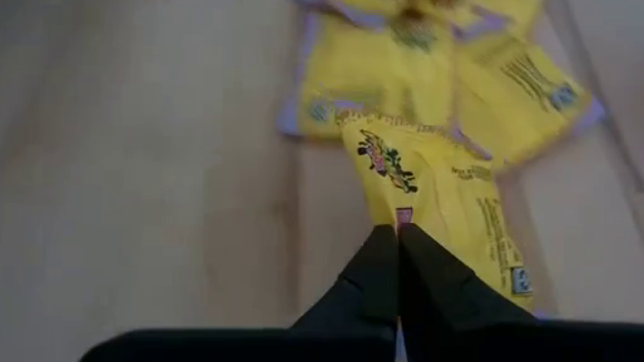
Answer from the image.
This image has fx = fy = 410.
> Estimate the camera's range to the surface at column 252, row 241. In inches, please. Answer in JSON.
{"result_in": 6.2}
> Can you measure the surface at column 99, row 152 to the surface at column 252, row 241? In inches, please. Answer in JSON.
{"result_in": 3.2}
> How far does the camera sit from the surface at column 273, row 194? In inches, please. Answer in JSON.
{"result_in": 6.6}
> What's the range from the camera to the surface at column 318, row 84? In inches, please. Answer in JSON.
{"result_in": 7.3}
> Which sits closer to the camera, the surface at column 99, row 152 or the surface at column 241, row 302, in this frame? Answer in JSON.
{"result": "surface at column 241, row 302"}
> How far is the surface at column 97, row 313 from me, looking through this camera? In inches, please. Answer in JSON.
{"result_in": 5.8}
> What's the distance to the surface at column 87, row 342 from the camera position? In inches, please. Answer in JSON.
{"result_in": 5.6}
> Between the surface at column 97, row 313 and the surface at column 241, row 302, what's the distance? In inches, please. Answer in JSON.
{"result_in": 2.0}
